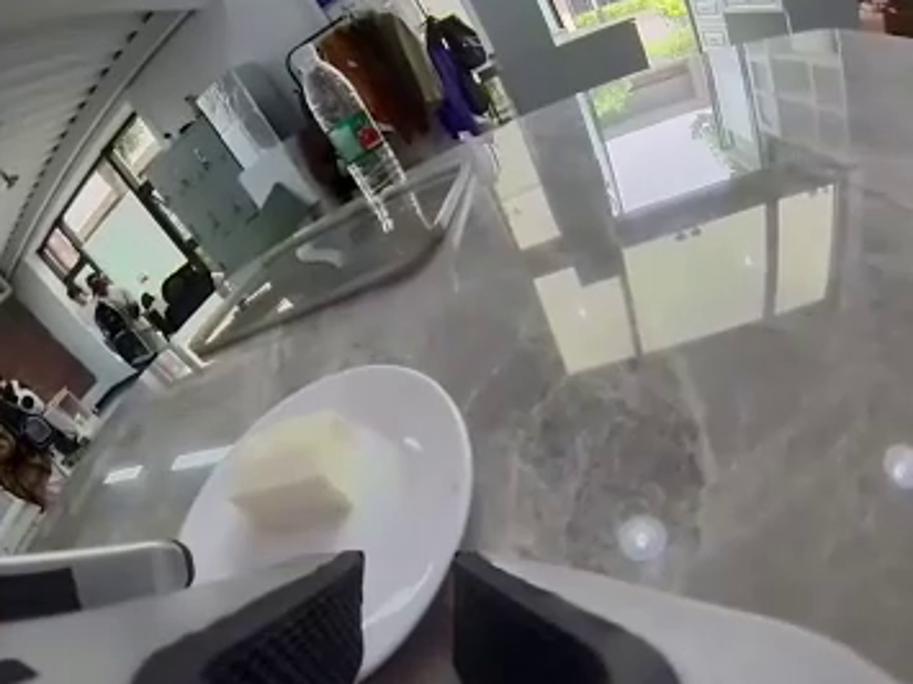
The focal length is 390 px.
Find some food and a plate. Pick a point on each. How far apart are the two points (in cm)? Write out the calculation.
Food: pixel (291, 479), depth ≈ 14.8 cm
Plate: pixel (407, 520), depth ≈ 13.6 cm
Offset in the image plane ≈ 4.7 cm
Depth offset = 14.8 - 13.6 = 1.2 cm
Straight-line distance = sqrt(offset in the image plane^2 + depth offset^2) = sqrt(4.7^2 + 1.2^2) = 4.9 cm
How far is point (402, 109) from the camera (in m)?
2.42
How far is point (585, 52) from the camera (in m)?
1.24
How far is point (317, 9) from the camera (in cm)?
223.0
